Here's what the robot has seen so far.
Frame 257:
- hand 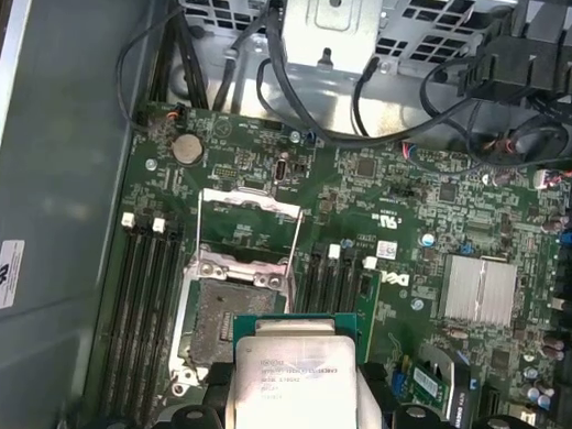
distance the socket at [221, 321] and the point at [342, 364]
The distance from the socket at [221, 321] to the point at [342, 364] is 0.151 meters.
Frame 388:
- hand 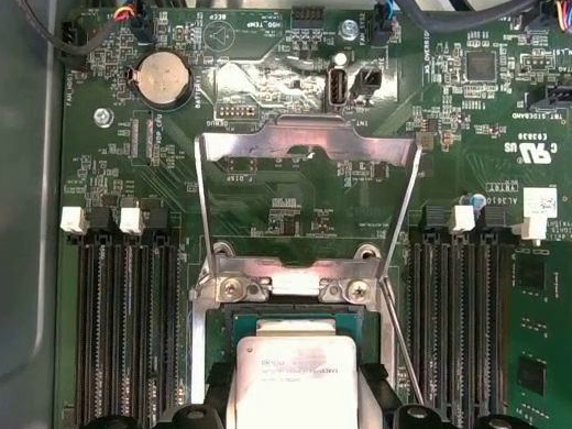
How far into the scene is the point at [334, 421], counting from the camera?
The point at [334, 421] has a depth from the camera of 0.153 meters.
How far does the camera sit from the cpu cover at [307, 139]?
In camera coordinates, the cpu cover at [307, 139] has a depth of 0.165 meters.
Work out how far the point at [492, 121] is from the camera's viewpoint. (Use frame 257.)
The distance from the camera to the point at [492, 121] comes out to 0.314 meters.
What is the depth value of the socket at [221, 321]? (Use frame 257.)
The depth of the socket at [221, 321] is 0.291 meters.
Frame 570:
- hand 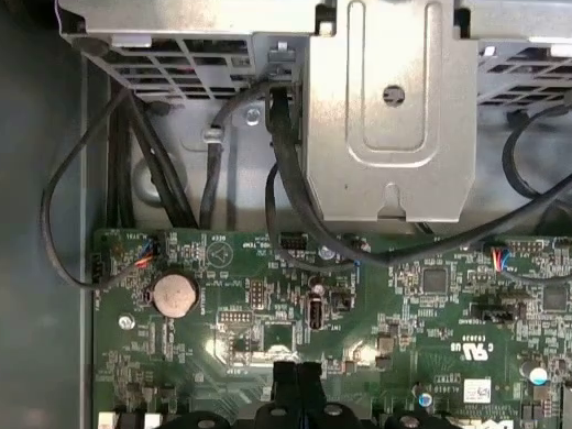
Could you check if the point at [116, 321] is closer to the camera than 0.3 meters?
Yep
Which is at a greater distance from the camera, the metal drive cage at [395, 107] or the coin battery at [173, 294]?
Between the coin battery at [173, 294] and the metal drive cage at [395, 107], the one that lies farther from the camera is the coin battery.
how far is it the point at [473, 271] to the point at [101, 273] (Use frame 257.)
Between the point at [473, 271] and the point at [101, 273], the distance is 0.246 meters.
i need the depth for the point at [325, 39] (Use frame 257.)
The distance from the camera to the point at [325, 39] is 0.222 meters.
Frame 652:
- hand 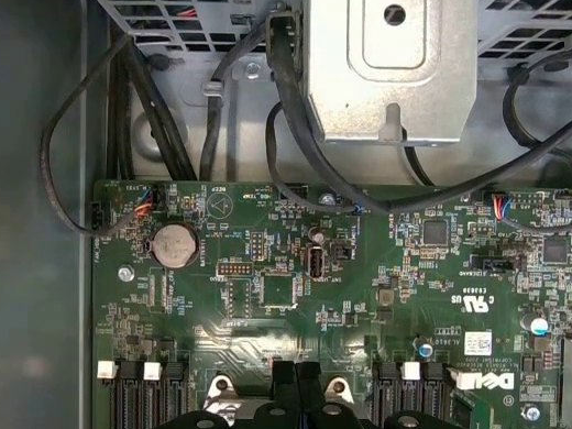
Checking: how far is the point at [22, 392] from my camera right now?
From where the picture was taken, the point at [22, 392] is about 0.152 meters away.
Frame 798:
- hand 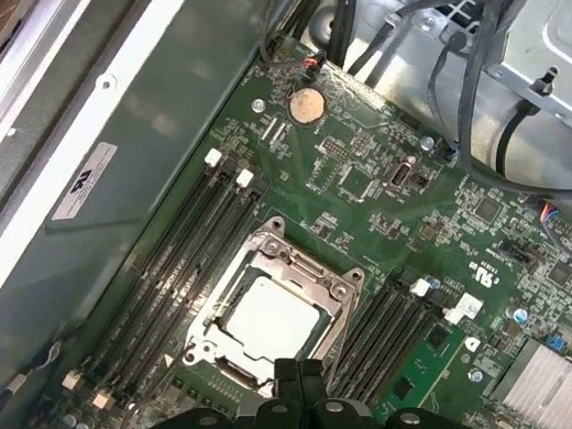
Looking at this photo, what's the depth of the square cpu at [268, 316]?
The square cpu at [268, 316] has a depth from the camera of 0.249 meters.
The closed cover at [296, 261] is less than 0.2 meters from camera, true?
Nope
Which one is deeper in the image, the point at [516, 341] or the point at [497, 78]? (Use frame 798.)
Of the point at [497, 78] and the point at [516, 341], the one farther from the camera is the point at [516, 341].
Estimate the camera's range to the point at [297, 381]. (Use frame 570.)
In camera coordinates, the point at [297, 381] has a depth of 0.136 meters.
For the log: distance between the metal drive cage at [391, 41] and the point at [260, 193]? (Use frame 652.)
Taking depth into account, the metal drive cage at [391, 41] and the point at [260, 193] are 0.100 meters apart.
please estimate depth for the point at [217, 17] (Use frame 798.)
Along the camera's viewing axis, the point at [217, 17] is 0.163 meters out.
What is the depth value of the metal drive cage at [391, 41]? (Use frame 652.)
The metal drive cage at [391, 41] sits 0.124 meters from the camera.
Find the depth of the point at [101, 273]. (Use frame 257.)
The point at [101, 273] is at a depth of 0.287 meters.
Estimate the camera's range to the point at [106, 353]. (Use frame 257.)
The image puts the point at [106, 353] at a depth of 0.285 meters.
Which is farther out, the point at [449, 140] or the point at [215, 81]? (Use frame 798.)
Of the pair the point at [449, 140] and the point at [215, 81], the one farther out is the point at [449, 140].
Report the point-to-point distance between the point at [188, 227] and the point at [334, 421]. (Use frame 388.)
The actual distance between the point at [188, 227] and the point at [334, 421] is close to 0.088 meters.
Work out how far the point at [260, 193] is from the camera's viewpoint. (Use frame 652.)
The camera sees the point at [260, 193] at a depth of 0.206 meters.
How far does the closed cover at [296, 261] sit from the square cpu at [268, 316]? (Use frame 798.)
The segment joining the square cpu at [268, 316] and the closed cover at [296, 261] has a length of 0.035 meters.
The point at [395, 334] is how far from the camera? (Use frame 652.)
From the lens, the point at [395, 334] is about 0.210 meters away.
